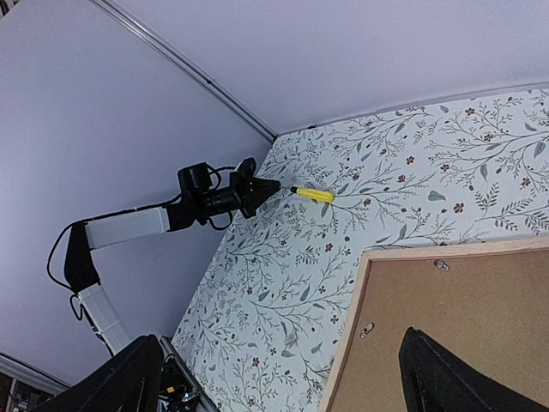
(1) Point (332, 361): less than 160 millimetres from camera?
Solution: no
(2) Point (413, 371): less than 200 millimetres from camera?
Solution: yes
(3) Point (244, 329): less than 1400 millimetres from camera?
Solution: yes
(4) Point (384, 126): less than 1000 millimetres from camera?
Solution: yes
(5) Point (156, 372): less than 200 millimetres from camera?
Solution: yes
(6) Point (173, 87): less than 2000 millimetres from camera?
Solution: yes
